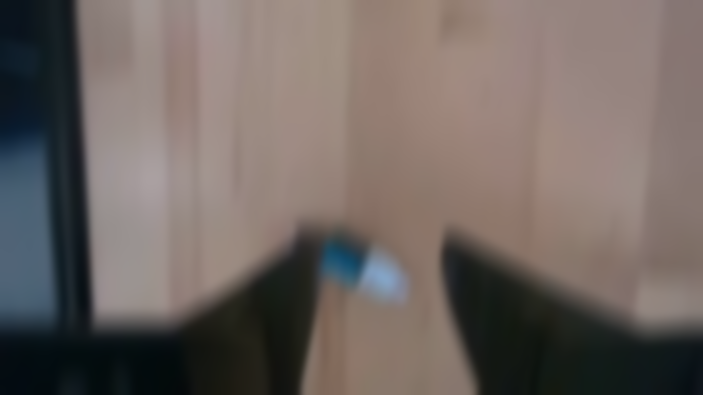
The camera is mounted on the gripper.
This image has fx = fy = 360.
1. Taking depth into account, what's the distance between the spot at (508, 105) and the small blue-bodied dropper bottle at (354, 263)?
Estimated: 10.8 centimeters.
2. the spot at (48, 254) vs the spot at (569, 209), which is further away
The spot at (48, 254) sits farther back.
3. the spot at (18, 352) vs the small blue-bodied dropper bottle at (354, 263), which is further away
The small blue-bodied dropper bottle at (354, 263), by depth.
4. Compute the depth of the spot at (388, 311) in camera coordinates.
Around 19.6 centimeters.
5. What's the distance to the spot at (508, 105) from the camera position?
Roughly 17.2 centimeters from the viewpoint.
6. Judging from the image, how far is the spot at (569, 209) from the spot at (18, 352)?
Roughly 19.2 centimeters in a straight line.
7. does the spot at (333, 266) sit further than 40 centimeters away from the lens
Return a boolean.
False
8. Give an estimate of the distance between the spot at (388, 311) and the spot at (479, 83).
About 12.7 centimeters.
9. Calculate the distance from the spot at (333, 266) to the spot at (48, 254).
Approximately 21.3 centimeters.
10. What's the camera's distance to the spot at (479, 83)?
The camera is 17.4 centimeters from the spot at (479, 83).
